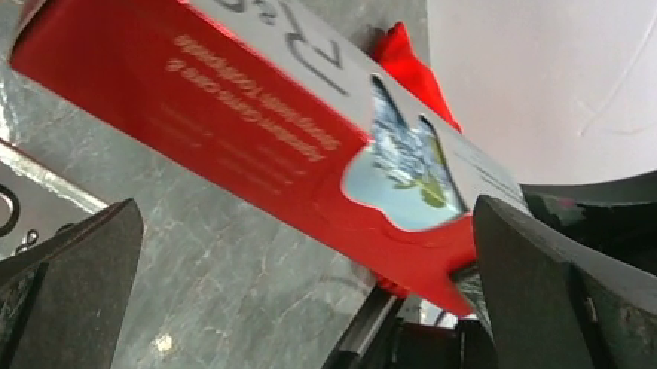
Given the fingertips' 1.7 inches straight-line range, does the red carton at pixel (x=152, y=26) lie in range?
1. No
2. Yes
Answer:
1
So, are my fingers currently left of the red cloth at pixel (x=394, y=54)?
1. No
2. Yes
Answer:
2
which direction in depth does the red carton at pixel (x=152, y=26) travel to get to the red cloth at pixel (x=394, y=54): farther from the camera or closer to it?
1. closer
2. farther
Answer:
2
